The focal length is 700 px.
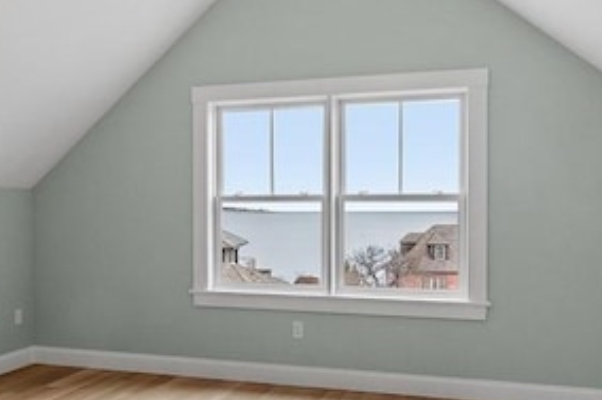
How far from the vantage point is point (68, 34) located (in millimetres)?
4346

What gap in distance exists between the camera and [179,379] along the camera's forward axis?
5036 mm

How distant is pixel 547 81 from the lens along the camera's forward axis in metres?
4.46

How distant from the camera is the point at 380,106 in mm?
4877

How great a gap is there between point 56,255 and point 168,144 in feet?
4.29

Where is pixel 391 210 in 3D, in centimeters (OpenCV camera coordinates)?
(61, 7, 485)

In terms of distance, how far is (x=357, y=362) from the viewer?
4.80 metres

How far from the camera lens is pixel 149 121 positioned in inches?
208

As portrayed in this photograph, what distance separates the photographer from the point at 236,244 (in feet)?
17.2

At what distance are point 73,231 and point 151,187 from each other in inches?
30.4

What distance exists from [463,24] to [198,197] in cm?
220

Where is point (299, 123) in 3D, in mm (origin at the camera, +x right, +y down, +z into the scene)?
(-13, -548, 5040)

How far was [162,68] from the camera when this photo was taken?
5.24 m

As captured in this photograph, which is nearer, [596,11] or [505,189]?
[596,11]

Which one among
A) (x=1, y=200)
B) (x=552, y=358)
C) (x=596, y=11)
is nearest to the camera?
(x=596, y=11)

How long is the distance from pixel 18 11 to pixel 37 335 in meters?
2.78

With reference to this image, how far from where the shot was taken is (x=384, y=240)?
488 cm

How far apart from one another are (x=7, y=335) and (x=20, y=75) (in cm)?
211

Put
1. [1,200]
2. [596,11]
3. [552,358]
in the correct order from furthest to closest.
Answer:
[1,200] > [552,358] > [596,11]

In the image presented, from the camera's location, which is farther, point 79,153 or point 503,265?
point 79,153

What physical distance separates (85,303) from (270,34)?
8.18 feet

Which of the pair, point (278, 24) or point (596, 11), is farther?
point (278, 24)

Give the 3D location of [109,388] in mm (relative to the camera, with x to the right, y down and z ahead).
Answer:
(-1323, 1294, 4807)
